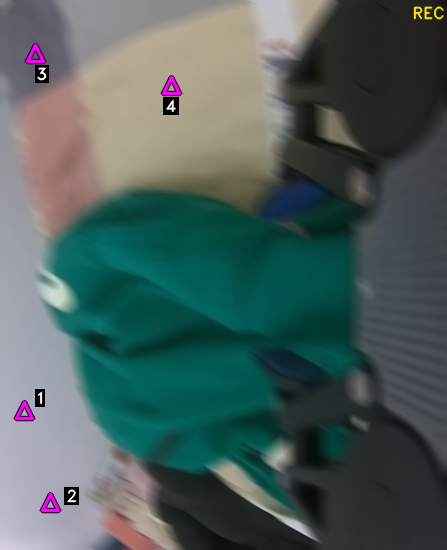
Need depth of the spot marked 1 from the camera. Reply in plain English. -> In this image, the depth of the spot marked 1 is roughly 132.2 centimetres.
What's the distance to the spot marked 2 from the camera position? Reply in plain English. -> The estimated depth of the spot marked 2 from the camera is 140.2 centimetres.
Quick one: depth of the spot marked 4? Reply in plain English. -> In camera coordinates, the spot marked 4 has a depth of 25.7 centimetres.
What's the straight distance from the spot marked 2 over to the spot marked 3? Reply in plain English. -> A straight line from the spot marked 2 to the spot marked 3 would be 201.7 centimetres long.
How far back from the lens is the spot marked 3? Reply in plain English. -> Relative to the camera, the spot marked 3 sits at a depth of 30.1 centimetres.
